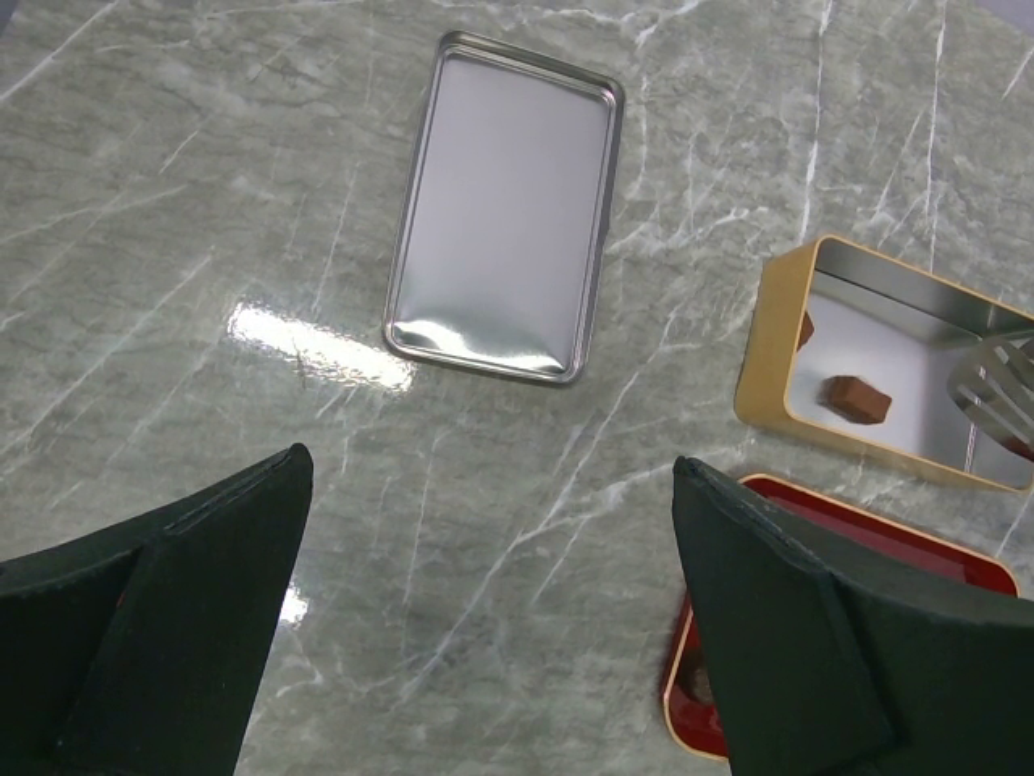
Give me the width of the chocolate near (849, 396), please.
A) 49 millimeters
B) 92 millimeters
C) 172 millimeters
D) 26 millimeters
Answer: D
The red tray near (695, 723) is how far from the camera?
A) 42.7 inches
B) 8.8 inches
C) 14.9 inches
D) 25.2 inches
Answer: C
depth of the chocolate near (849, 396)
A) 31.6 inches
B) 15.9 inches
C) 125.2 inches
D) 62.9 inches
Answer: B
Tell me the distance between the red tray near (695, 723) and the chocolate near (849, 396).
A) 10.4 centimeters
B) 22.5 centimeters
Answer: B
